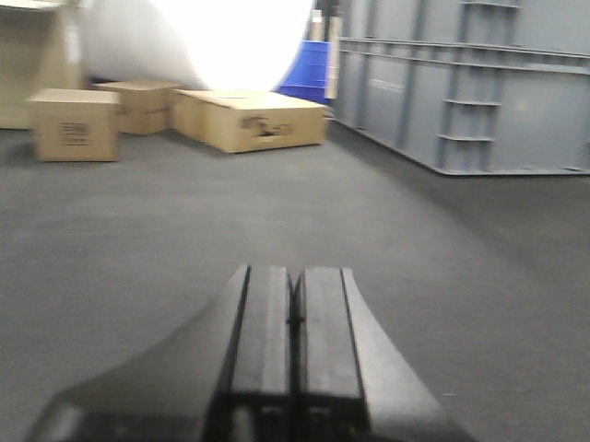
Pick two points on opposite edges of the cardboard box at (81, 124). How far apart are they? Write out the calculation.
True size: about 14.6 cm
Edge pixels: (33, 124), (116, 124)
Apparent size = 116 - 33 = 83 px
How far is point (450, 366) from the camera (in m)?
0.372
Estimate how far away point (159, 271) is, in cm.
48.7
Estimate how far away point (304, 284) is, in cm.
10.5
